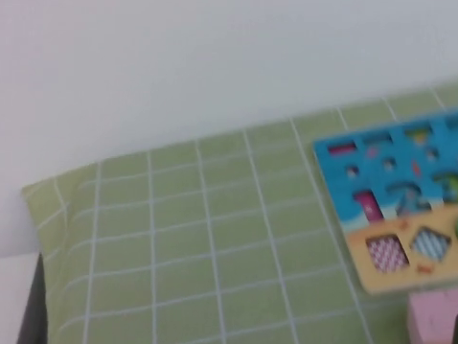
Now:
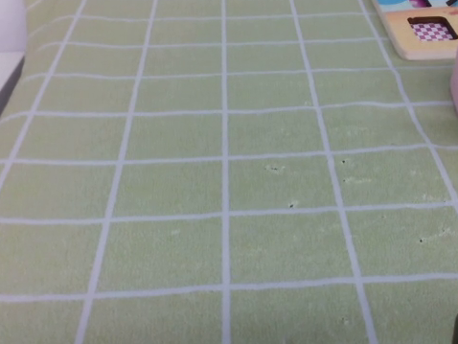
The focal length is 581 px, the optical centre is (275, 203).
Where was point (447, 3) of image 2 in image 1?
[396, 211]
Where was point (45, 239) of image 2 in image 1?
out of view
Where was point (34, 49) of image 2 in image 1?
[62, 322]
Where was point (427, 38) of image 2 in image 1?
[384, 262]
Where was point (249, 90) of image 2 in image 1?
out of view
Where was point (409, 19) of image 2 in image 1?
[366, 240]
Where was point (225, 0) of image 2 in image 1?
[211, 227]
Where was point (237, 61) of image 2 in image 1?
[231, 315]
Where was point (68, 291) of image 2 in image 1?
out of view
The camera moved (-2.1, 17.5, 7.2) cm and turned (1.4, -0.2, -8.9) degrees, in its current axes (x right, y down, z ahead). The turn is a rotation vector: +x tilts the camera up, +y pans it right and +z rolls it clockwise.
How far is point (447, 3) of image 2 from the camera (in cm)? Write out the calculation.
Match in image 1: (396, 211)
Lens distortion: small
With the camera's turn undone = (396, 211) rotated by (-1.4, 0.2, 8.9) degrees = (394, 244)
Disparity in y = 244 - 3 = 241 px
Pixels from centre = 244 - 203 = 41 px
Depth = (focal length * move down - pixels from centre * move ahead) / disparity = (581 * 17.5 - 41 * 7.2) / 241 = (10167.5 - 295.2) / 241 = 9872.3 / 241 = 41.0 cm
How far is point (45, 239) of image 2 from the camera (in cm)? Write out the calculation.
Match in image 1: out of view, so can't triangulate
Depth by eye ~ 23.5 cm
